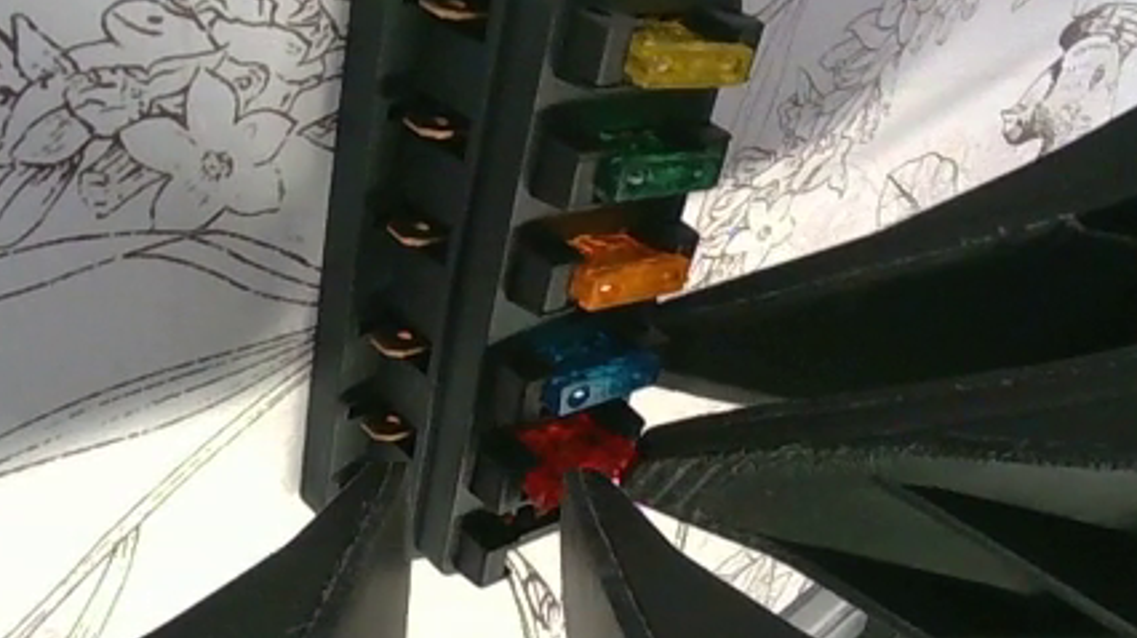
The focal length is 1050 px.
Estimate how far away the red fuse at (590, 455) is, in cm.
15.3
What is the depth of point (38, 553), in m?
0.14
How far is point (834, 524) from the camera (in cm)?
15.5
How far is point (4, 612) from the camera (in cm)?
14.6
